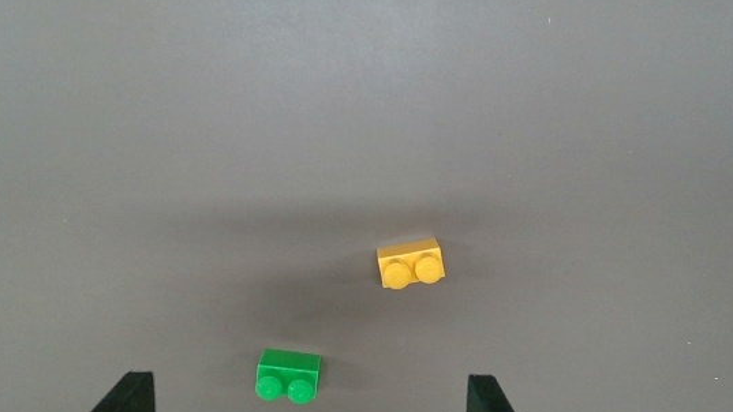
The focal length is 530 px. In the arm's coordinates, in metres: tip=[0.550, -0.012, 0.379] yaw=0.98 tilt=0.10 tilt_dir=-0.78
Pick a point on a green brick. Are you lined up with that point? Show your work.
Green brick: at (287, 374)
Spot straight below the gripper: (343, 178)
Offset right in the image ≈ -0.061 m
Offset up in the image ≈ -0.194 m
Image right, in the arm's axes = (cos(yaw), sin(yaw)) = (cos(0.98), sin(0.98)) = (0.557, 0.830)
Image up, in the arm's axes = (-sin(yaw), cos(yaw)) = (-0.830, 0.557)
Move = offset right · image right + offset up · image up = -0.061 · (0.557, 0.830) + (-0.194) · (-0.830, 0.557) = (0.127, -0.159) m
Target = tip + move = (0.550, -0.012) + (0.127, -0.159) = (0.677, -0.171) m
Distance to move = √(0.127² + (-0.159)²) = 0.203 m
Lined up (within 0.02 m)? 0.203 ≥ 0.02, so no
